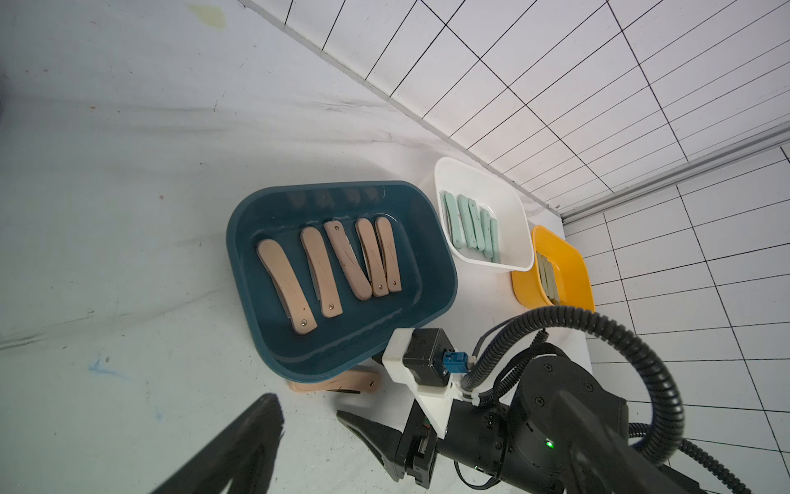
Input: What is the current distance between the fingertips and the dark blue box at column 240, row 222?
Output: 20.2 centimetres.
